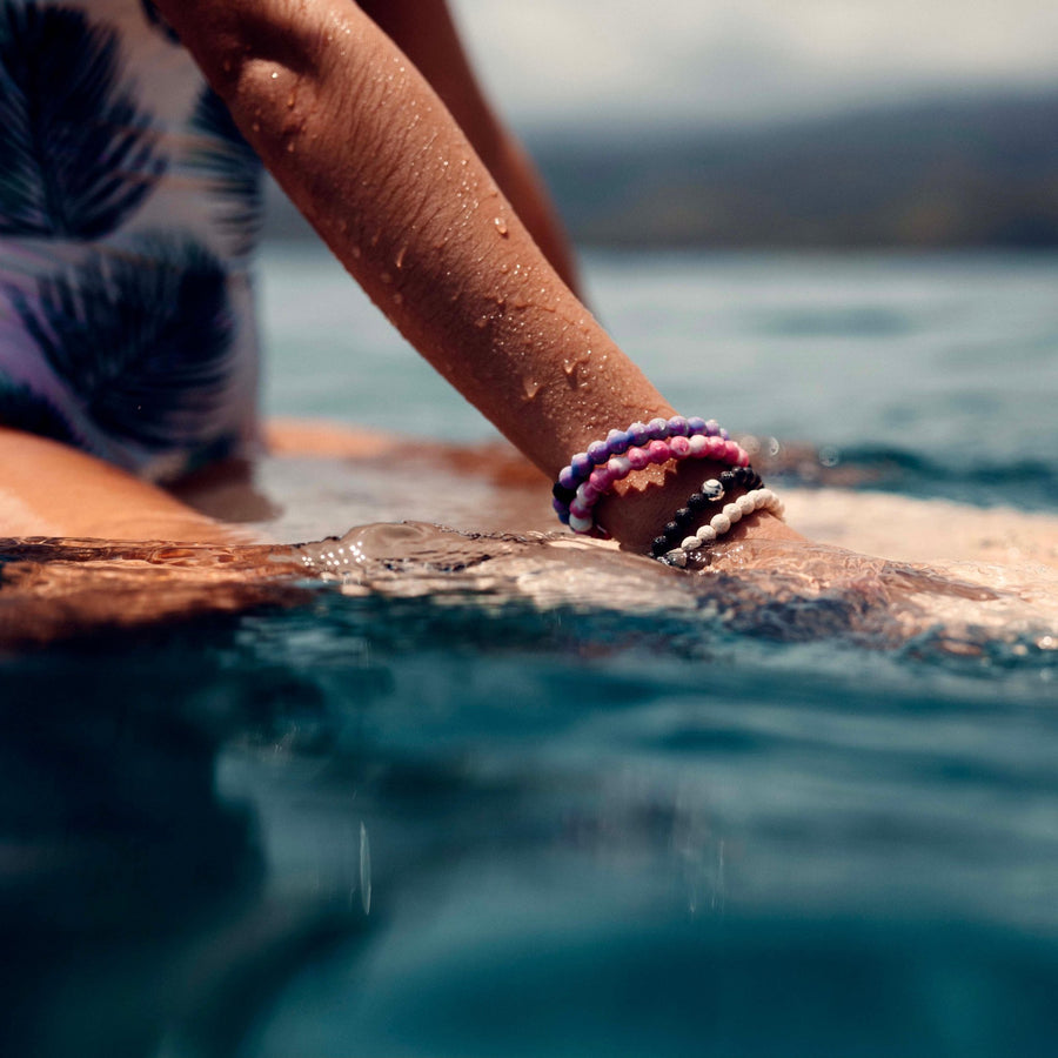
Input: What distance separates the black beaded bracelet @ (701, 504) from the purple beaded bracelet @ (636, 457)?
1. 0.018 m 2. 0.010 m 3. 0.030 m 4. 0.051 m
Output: 3.
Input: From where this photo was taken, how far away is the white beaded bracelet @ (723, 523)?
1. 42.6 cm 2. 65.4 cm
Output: 2.
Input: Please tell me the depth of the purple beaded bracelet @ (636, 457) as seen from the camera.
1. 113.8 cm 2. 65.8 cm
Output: 2.
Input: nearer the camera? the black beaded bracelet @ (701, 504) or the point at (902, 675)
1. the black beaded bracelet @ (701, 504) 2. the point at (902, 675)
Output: 2.
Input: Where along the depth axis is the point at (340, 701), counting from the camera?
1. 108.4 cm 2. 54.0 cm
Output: 2.
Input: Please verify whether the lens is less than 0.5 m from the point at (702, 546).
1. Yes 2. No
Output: 2.
